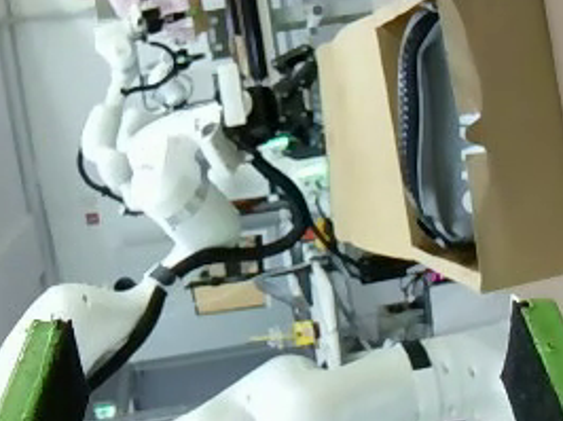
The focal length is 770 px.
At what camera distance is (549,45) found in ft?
1.82

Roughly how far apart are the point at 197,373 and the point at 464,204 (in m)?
5.30

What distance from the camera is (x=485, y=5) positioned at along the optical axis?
548 mm

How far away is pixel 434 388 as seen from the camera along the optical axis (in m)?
0.88

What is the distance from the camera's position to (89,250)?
587.1 cm

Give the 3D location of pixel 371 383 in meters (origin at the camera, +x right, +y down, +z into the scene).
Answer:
(0.103, 0.198, 0.864)

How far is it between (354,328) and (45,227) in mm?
3838

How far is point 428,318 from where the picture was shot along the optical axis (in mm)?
2607

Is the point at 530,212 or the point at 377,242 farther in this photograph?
the point at 377,242

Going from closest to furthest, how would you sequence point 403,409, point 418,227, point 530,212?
point 530,212 < point 418,227 < point 403,409

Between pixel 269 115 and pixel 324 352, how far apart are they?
5.508 ft

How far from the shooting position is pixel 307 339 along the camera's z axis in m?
2.71

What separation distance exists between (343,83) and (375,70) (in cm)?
11.3

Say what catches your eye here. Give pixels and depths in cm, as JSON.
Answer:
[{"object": "box", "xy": [511, 119], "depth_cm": 56.0}]

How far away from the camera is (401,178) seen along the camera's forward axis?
2.399 feet

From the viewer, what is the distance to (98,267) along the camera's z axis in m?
5.90

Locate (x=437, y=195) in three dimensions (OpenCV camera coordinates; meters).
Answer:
(0.136, -0.012, 0.668)
